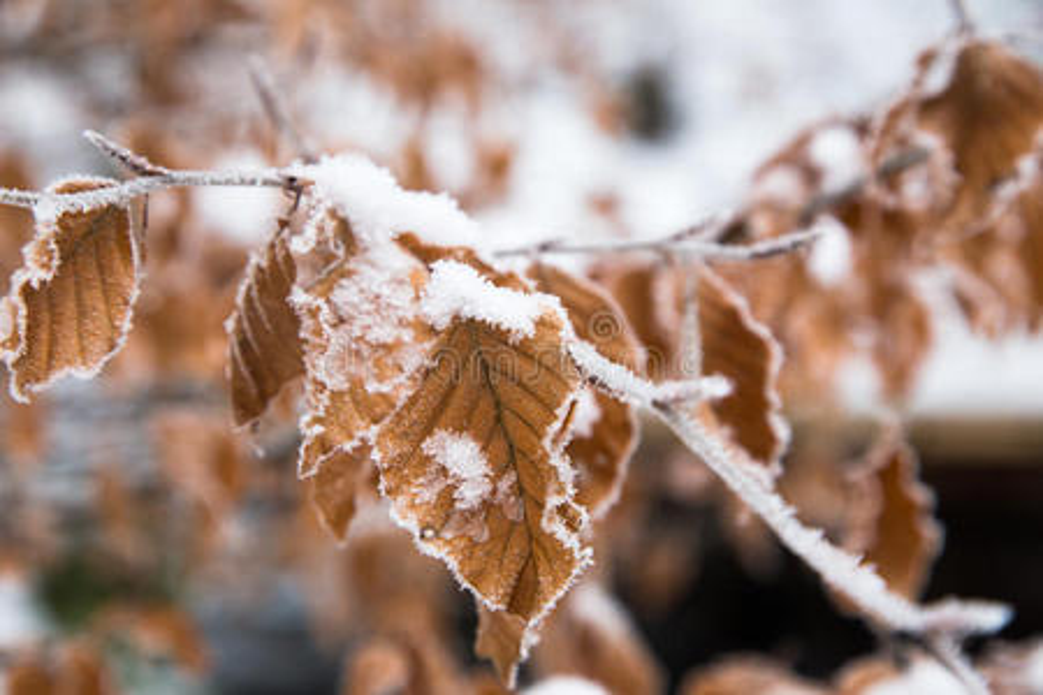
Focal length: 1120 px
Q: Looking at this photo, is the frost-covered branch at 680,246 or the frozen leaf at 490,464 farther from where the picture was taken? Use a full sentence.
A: Between the frost-covered branch at 680,246 and the frozen leaf at 490,464, the greater distance from the camera belongs to the frost-covered branch.
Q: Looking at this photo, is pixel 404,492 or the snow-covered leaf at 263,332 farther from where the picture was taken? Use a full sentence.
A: Between pixel 404,492 and the snow-covered leaf at 263,332, the greater distance from the camera belongs to the snow-covered leaf at 263,332.
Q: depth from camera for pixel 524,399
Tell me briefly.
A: Looking through the camera, pixel 524,399 is about 19.6 cm away.
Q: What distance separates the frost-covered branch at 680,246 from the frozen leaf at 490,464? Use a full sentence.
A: The frozen leaf at 490,464 lies at a distance from the frost-covered branch at 680,246 of about 8.2 cm.
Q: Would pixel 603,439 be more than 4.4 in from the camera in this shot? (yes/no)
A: yes
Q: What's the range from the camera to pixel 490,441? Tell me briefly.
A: Pixel 490,441 lies at roughly 19.8 cm from the camera.
